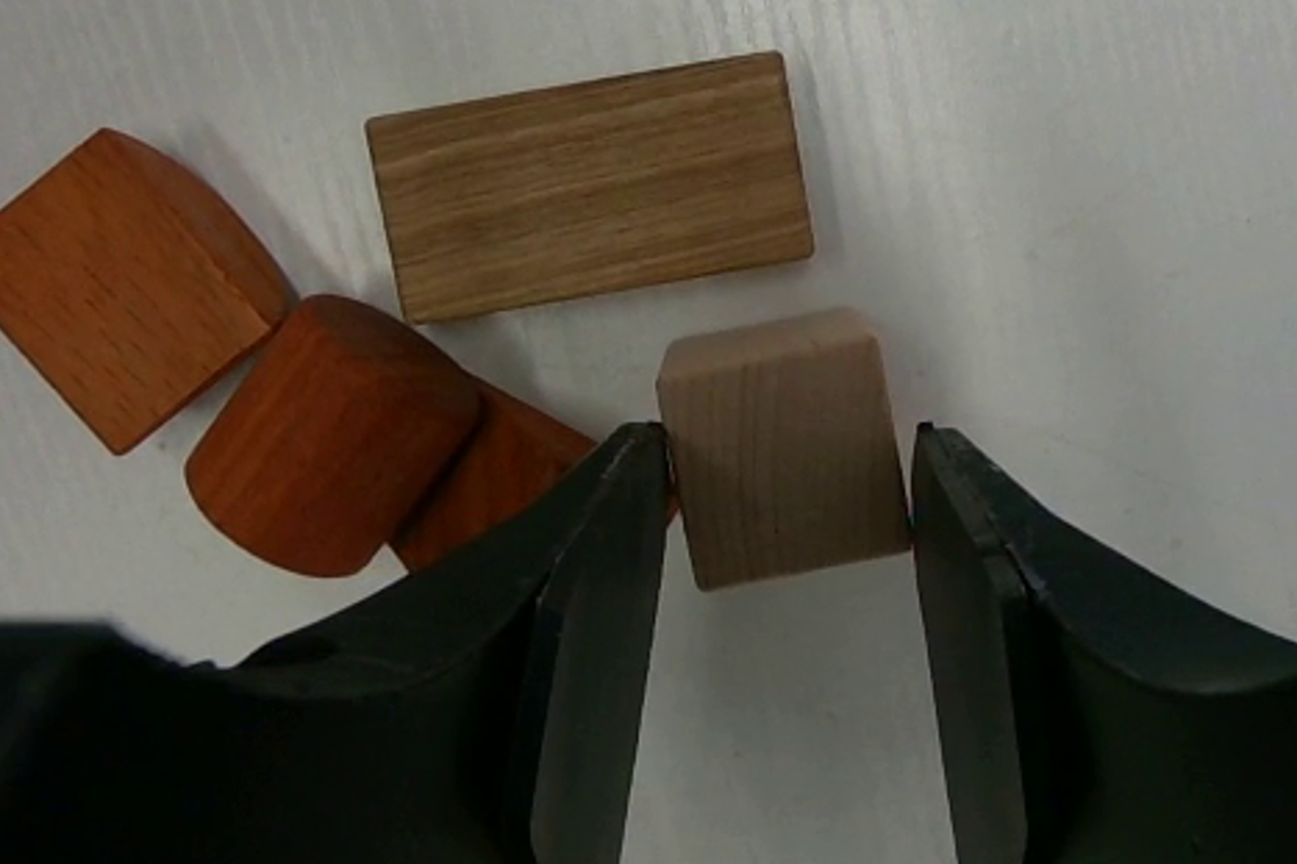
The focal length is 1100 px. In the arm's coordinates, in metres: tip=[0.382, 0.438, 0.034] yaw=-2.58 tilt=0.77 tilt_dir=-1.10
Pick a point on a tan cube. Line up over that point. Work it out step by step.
Tan cube: pixel (779, 412)
Spot straight below the gripper: (785, 448)
Error right in the image: about -0.001 m
Error up in the image: about 0.006 m
Image right, in the arm's axes = (cos(yaw), sin(yaw)) = (cos(-2.58), sin(-2.58)) = (-0.846, -0.533)
Image up, in the arm's axes = (-sin(yaw), cos(yaw)) = (0.533, -0.846)
Move = error right * image right + error up * image up = -0.001 * (-0.846, -0.533) + 0.006 * (0.533, -0.846) = (0.004, -0.005) m
New position = tip + move = (0.382, 0.438) + (0.004, -0.005) = (0.386, 0.433) m
Length of the move = sqrt(0.004^2 + (-0.005)^2) = 0.006 m
Lined up already (within 0.02 m)? 0.006 < 0.02, so yes
